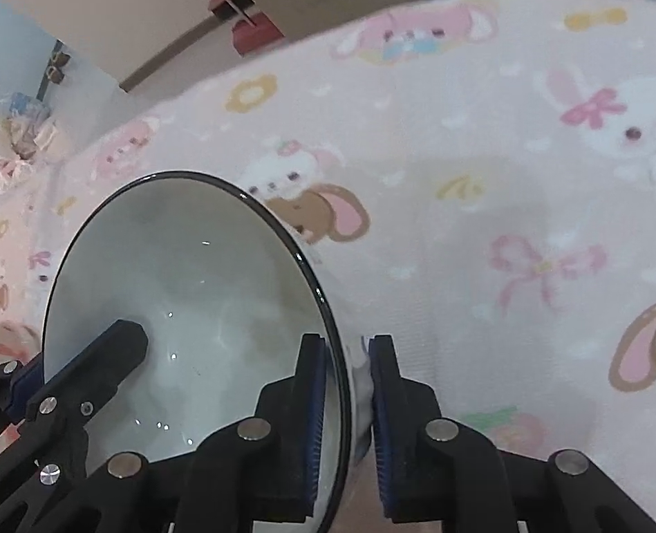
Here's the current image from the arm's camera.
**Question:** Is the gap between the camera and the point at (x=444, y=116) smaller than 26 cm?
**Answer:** yes

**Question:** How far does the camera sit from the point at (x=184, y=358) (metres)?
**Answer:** approximately 0.148 m

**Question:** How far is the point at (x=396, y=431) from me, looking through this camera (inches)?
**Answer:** approximately 3.2 in

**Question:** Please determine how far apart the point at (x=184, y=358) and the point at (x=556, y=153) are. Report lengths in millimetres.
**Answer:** approximately 160 mm

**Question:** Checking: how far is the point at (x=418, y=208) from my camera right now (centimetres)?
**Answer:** approximately 16.4 cm

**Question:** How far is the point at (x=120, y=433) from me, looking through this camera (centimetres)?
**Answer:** approximately 13.0 cm

